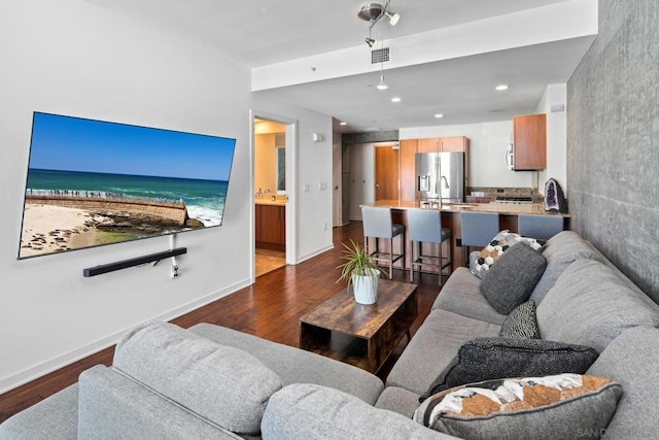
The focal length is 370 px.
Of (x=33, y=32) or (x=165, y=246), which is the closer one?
(x=33, y=32)

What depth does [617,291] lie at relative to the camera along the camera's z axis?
1371 millimetres

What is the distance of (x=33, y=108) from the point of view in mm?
2412

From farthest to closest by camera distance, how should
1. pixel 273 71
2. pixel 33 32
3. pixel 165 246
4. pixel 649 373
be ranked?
1. pixel 273 71
2. pixel 165 246
3. pixel 33 32
4. pixel 649 373

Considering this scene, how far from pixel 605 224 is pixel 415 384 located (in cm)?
179

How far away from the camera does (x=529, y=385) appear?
0.88 m

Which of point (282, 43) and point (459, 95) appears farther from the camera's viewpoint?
point (459, 95)

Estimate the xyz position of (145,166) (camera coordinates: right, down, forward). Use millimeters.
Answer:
(-1477, -430, 2959)

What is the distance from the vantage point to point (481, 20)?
9.82 feet

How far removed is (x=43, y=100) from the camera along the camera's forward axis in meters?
2.46

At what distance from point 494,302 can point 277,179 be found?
17.7ft

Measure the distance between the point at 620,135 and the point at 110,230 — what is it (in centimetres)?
342

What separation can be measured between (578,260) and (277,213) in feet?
16.1

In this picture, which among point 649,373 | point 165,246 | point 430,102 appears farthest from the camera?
point 430,102

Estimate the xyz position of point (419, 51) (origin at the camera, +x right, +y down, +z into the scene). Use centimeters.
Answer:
(80, -150, 327)

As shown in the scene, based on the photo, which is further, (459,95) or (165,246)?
(459,95)

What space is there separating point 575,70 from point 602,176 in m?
1.61

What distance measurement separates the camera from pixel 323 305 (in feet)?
8.48

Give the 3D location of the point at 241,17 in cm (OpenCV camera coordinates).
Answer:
(-70, -162, 294)

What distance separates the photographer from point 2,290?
7.59 feet

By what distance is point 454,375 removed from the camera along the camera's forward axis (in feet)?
3.75

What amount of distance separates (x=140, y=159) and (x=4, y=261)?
1096mm

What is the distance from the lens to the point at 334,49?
11.9 ft
